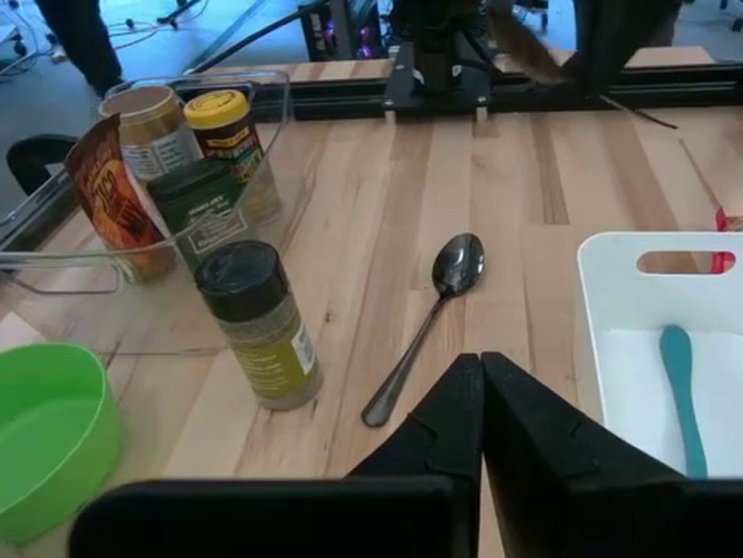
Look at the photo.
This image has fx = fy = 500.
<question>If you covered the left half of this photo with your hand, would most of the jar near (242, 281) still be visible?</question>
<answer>no</answer>
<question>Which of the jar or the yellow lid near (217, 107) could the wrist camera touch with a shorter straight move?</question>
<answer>the jar</answer>
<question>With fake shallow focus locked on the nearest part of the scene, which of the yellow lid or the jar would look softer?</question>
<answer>the yellow lid</answer>
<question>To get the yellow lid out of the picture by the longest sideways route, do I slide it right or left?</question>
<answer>right</answer>
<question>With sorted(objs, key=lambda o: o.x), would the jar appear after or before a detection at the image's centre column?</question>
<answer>before</answer>
